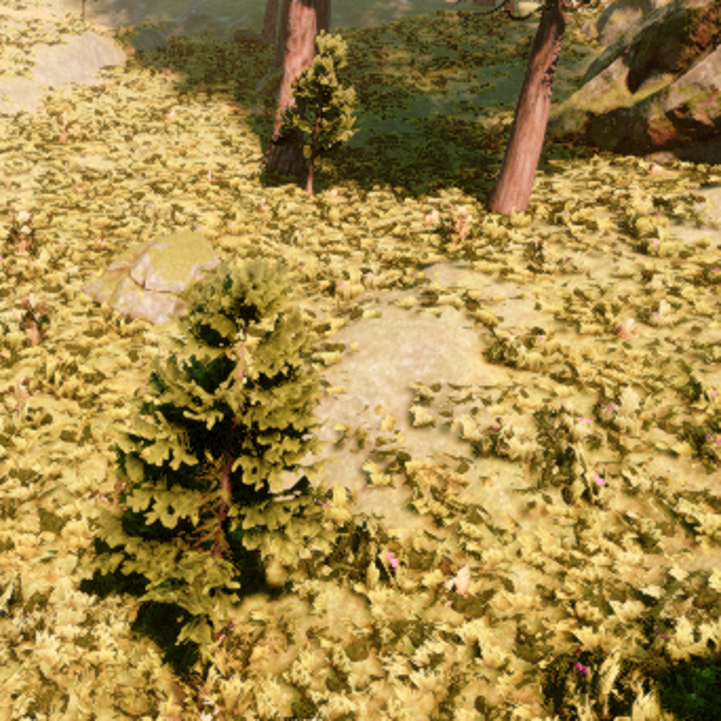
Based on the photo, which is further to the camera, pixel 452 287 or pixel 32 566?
pixel 452 287

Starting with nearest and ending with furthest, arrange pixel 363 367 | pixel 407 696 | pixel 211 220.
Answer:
1. pixel 407 696
2. pixel 363 367
3. pixel 211 220

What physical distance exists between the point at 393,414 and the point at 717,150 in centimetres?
1165

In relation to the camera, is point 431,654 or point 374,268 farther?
point 374,268

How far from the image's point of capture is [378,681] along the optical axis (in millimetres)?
5965

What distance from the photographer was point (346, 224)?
14.0 m

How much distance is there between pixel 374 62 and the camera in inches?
1136

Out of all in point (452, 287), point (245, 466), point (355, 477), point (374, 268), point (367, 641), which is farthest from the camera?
point (374, 268)

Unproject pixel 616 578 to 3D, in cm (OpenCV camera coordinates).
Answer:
(224, 192, 667)

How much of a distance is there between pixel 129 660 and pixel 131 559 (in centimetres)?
97

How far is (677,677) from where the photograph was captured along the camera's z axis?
540 cm

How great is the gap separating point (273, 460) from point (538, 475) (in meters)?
3.71

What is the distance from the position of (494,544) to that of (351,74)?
24199 mm

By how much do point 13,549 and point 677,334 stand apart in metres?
8.47

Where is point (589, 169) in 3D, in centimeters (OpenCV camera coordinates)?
(530, -459, 1643)

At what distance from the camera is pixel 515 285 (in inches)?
420

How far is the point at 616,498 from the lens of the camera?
7495mm

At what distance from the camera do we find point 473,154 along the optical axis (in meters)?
18.9

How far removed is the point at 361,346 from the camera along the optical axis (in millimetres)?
9590

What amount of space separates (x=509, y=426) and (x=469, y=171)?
1118 centimetres

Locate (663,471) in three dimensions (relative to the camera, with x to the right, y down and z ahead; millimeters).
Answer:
(3141, 1118, 7817)

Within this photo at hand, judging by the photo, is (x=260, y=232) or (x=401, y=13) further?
(x=401, y=13)

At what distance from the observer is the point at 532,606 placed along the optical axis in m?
6.47
